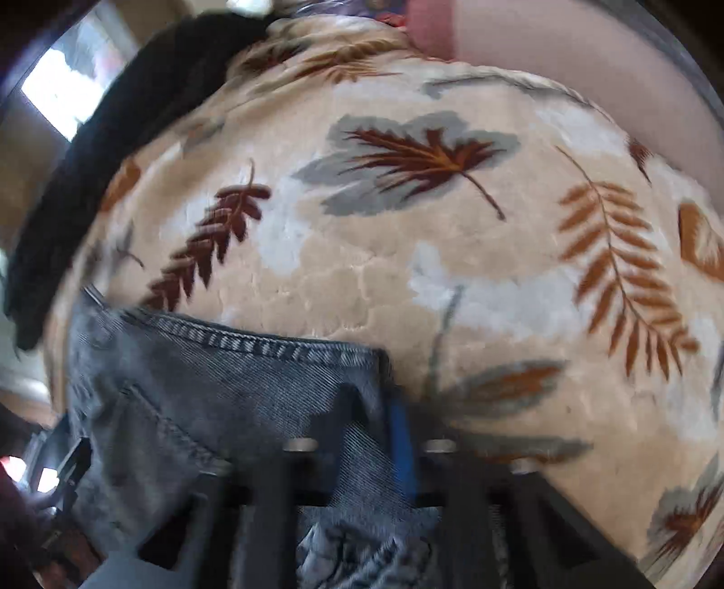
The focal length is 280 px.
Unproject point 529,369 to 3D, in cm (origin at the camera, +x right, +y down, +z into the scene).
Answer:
(8.0, 2.5, 11.7)

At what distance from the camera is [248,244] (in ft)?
0.537

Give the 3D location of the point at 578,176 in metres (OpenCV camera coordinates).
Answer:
(0.161, -0.106, 0.144)

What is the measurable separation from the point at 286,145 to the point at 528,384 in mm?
240

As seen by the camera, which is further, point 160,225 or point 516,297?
point 160,225

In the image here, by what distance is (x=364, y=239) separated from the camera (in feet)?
0.494

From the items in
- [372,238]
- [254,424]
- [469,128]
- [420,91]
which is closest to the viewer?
[254,424]

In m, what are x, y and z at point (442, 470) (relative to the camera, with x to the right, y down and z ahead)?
(0.021, 0.041, 0.066)

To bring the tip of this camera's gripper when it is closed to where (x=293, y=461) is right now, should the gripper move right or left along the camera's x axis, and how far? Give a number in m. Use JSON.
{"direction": "left", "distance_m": 0.021}

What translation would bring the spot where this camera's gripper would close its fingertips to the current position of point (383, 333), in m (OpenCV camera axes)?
(0.008, -0.029, 0.004)

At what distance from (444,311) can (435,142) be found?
5.18 inches

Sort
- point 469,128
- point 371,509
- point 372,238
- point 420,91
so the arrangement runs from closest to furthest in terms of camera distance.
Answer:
point 371,509, point 372,238, point 469,128, point 420,91

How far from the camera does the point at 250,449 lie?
0.363 feet

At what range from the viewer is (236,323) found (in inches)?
5.82

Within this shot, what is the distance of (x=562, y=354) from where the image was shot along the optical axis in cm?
11.6

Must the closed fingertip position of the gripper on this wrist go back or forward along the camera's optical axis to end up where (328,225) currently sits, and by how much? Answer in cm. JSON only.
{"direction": "forward", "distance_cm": 2.8}

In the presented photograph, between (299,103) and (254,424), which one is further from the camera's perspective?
(299,103)

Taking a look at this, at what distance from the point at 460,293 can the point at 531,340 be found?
0.044 meters

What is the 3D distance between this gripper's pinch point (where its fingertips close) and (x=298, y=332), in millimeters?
47

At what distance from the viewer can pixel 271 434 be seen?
0.369 ft

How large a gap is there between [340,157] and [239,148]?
108 millimetres

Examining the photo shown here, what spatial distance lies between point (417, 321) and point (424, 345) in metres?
0.013

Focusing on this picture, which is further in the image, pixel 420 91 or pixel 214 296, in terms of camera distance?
pixel 420 91

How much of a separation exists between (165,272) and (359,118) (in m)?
0.201

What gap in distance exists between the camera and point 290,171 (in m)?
0.180

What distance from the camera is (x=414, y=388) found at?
0.123m

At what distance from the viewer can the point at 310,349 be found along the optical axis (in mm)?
123
